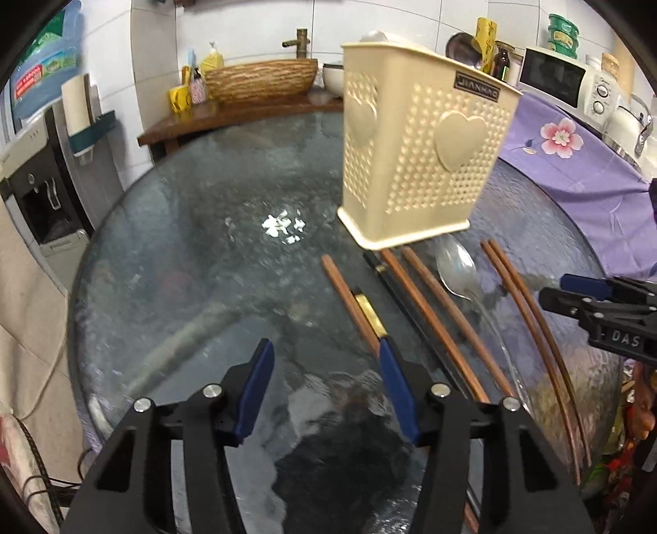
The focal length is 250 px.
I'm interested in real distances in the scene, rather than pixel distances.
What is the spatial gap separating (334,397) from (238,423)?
7.6cm

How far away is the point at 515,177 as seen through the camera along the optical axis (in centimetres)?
38.4

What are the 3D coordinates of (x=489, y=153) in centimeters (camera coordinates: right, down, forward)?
(13.8, -10.6, 16.3)

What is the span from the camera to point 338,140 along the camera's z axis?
1.272 feet

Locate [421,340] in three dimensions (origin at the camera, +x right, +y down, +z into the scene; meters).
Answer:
(0.061, 0.041, 0.153)

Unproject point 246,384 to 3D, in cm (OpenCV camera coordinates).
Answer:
(-3.0, 3.9, 8.3)

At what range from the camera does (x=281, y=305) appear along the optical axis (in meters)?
0.169

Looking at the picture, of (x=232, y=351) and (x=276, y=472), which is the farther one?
(x=232, y=351)

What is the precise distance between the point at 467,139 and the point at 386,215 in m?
0.089

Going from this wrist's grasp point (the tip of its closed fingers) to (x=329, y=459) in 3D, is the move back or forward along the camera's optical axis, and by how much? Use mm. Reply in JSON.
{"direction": "back", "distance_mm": 24}

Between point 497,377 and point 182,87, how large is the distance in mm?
1169

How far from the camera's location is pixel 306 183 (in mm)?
279

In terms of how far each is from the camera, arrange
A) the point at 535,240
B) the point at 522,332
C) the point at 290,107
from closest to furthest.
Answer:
the point at 522,332 < the point at 535,240 < the point at 290,107

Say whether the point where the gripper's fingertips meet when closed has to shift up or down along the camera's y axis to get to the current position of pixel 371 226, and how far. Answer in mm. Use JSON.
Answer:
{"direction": "up", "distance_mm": 75}

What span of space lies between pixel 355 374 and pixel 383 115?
154 millimetres

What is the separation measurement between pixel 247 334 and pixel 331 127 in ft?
1.467

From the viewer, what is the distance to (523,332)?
0.156m

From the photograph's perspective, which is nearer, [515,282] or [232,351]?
[232,351]

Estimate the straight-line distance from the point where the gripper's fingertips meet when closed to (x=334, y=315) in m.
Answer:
0.037

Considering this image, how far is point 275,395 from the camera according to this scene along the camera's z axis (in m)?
0.129

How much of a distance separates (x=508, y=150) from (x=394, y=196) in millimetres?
709

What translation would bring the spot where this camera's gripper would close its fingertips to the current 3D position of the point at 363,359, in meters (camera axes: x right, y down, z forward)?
(0.022, 0.015, 0.015)

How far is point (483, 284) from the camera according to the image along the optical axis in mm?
187

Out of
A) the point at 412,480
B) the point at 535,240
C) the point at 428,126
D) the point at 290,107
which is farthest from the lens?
the point at 290,107

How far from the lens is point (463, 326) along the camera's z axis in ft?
0.508

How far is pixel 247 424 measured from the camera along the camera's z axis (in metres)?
0.071

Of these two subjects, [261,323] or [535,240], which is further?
[535,240]
